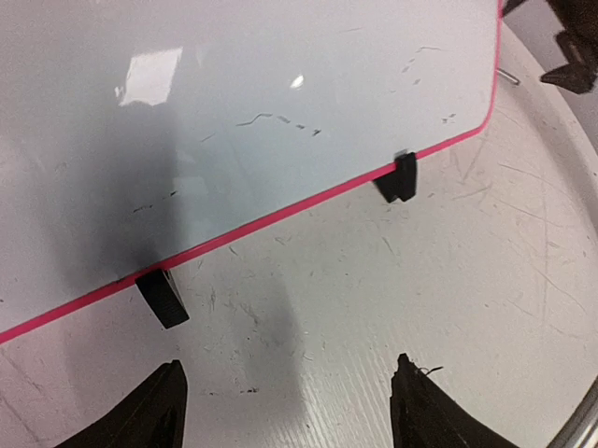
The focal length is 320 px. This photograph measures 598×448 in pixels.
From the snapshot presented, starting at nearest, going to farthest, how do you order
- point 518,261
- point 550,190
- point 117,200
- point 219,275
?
point 117,200 < point 219,275 < point 518,261 < point 550,190

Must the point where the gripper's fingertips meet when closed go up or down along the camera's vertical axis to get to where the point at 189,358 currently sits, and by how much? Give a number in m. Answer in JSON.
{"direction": "down", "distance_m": 0.023}

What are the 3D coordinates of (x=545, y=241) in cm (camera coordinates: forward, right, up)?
(24.2, 24.8, -2.2)

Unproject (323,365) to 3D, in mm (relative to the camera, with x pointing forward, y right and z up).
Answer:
(165, 18, -83)

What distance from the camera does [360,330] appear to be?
0.177 m

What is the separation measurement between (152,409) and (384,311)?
0.146m

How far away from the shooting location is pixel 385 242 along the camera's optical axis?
0.201 meters

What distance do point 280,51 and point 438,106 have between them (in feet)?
0.396

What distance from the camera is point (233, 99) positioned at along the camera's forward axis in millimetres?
122

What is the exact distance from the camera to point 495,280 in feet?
0.692

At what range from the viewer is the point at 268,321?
0.552ft

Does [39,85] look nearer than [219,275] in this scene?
Yes

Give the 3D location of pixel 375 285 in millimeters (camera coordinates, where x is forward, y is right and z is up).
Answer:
(189, 52, -41)

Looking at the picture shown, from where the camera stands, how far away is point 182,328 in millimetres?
157

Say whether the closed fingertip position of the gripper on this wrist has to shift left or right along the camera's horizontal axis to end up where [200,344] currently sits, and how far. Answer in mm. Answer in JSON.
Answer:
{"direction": "left", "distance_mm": 49}

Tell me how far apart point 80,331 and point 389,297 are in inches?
7.24

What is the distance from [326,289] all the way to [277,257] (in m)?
0.035

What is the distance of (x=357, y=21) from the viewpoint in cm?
13.1

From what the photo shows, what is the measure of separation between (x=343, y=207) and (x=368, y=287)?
53 mm

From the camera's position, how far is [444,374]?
17.6 cm

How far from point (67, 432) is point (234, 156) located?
0.583 feet

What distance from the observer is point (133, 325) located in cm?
15.1

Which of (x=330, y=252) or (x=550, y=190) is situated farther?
(x=550, y=190)

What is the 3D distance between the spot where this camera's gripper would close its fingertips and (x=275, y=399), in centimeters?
7.6

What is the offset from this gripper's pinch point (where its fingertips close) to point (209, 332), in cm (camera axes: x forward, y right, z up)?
(6.6, -4.4, -0.9)

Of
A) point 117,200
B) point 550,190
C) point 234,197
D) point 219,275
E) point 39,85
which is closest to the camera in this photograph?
point 39,85
